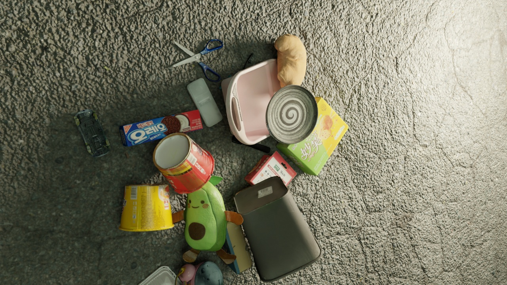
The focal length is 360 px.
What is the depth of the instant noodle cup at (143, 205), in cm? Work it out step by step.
Endpoints: (119, 225), (174, 225)
True span ≈ 13.9 cm
Span in the image = 174 - 119 = 55 px
Depth = focal length · true span / span in the image = 360 · 13.9 / 55 = 91.0 cm
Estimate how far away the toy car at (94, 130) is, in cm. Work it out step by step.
Endpoints: (82, 110), (102, 156)
True span ≈ 12.2 cm
Span in the image = √((102 - 82)² + (156 - 110)²) = 50 px
Depth = focal length · true span / span in the image = 360 · 12.2 / 50 = 87.8 cm
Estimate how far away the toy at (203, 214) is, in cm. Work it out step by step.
Endpoints: (221, 177), (221, 258)
True span ≈ 22.1 cm
Span in the image = 258 - 177 = 81 px
Depth = focal length · true span / span in the image = 360 · 22.1 / 81 = 98.2 cm
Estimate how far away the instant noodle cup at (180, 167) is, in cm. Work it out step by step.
Endpoints: (163, 137), (201, 187)
True span ≈ 16.2 cm
Span in the image = √((201 - 163)² + (187 - 137)²) = 63 px
Depth = focal length · true span / span in the image = 360 · 16.2 / 63 = 92.6 cm
